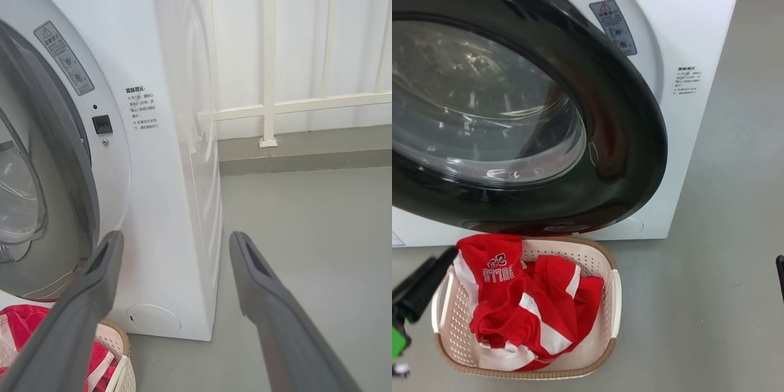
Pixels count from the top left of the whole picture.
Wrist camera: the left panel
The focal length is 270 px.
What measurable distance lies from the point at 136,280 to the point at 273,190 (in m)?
0.757

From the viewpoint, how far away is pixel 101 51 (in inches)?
11.08

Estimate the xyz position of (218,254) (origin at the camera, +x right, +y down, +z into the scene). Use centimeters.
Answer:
(5.8, 15.5, 70.6)

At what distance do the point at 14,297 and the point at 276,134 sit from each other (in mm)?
1263

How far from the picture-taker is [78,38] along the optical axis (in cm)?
28.9

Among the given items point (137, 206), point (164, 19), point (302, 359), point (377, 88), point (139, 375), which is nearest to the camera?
point (302, 359)

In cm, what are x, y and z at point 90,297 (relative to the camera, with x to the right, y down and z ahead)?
(-3.1, 3.0, 7.3)

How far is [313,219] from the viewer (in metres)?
0.896

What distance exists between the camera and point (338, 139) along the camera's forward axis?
122.1 cm

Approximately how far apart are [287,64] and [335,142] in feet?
1.247

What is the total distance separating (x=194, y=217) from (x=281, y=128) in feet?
3.602

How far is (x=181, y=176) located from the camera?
34.5cm

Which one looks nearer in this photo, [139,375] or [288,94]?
[139,375]

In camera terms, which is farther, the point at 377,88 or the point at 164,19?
the point at 377,88

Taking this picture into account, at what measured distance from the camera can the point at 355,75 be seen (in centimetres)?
114.4

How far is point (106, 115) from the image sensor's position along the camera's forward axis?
332 mm

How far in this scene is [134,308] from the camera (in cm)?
50.3
